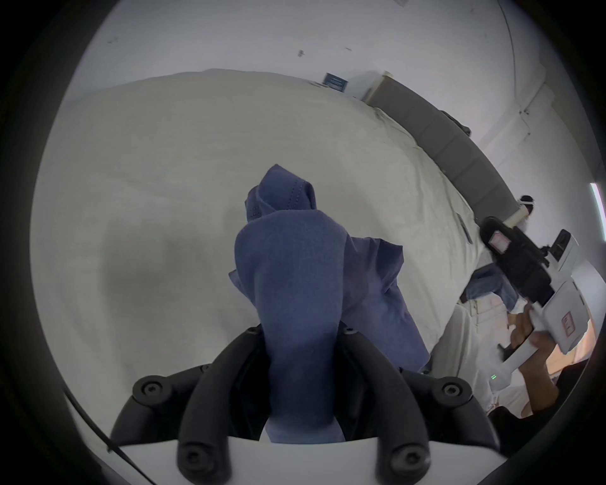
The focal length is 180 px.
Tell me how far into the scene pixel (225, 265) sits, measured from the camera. 16.5 cm
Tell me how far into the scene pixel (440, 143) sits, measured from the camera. 67.0 cm
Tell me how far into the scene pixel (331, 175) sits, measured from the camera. 30.8 cm
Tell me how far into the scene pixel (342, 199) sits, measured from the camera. 28.7 cm
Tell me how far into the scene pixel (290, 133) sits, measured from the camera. 32.8 cm
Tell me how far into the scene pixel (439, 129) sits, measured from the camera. 64.4 cm
